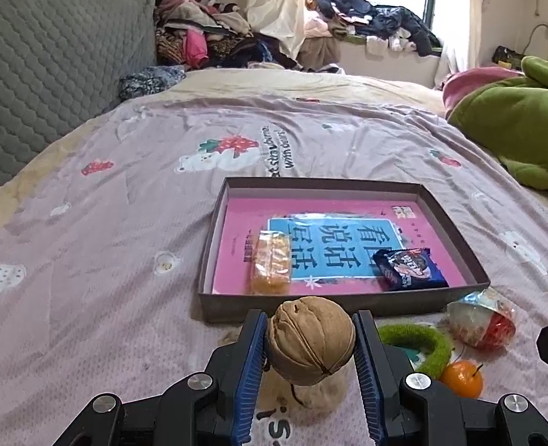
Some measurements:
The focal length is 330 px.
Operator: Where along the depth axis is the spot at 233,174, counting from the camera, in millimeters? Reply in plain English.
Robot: The spot at 233,174 appears at a camera distance of 531 mm.
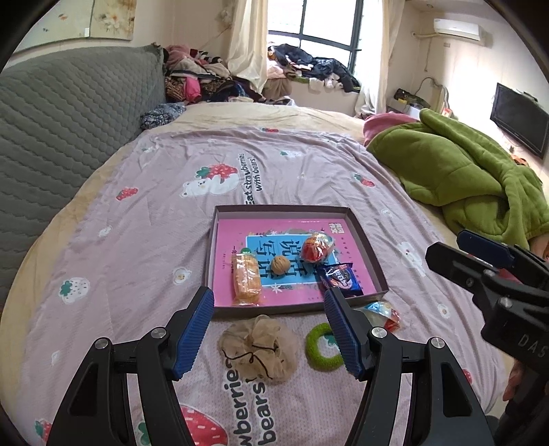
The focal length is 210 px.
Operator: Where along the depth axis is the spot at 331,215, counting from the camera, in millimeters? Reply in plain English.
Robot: The spot at 331,215 appears at a camera distance of 470 mm.
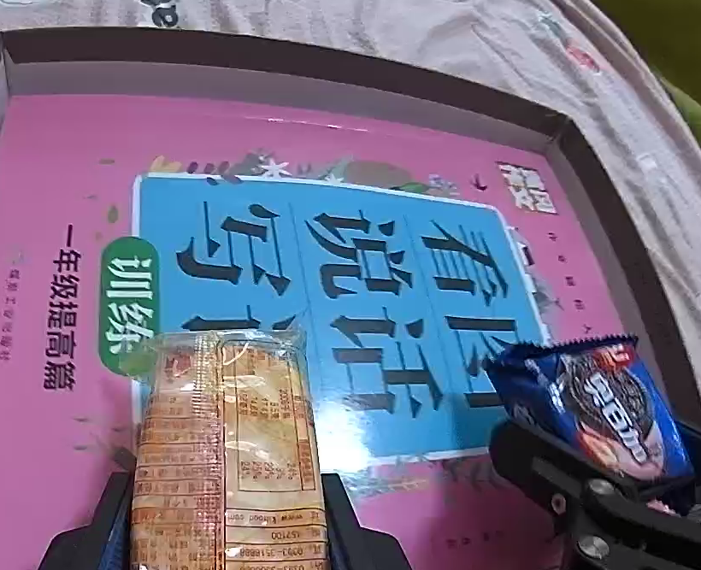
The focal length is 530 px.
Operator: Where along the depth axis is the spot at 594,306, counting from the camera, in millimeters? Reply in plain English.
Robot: The spot at 594,306 appears at a camera distance of 245 mm.
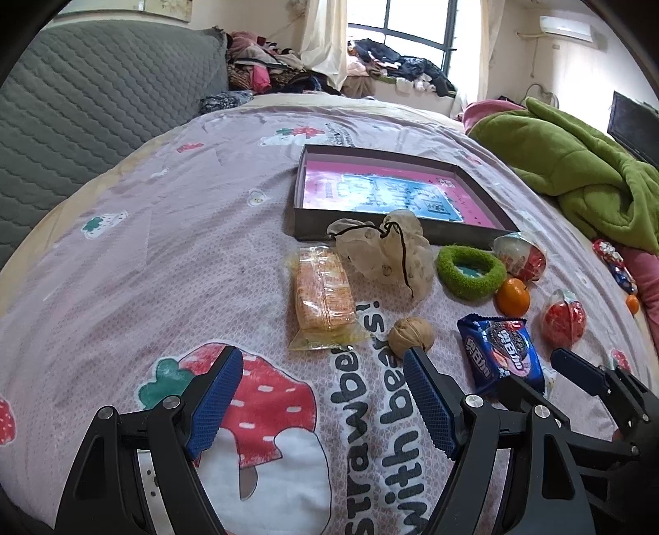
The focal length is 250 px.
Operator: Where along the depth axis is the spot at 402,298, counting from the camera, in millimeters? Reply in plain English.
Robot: The spot at 402,298 appears at a camera distance of 206 mm.
